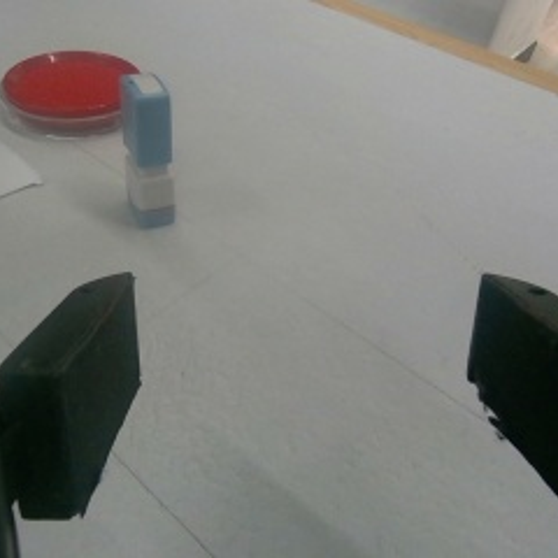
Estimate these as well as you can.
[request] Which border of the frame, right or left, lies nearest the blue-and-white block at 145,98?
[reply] left
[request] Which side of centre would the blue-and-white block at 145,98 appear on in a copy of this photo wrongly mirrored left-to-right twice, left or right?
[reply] left
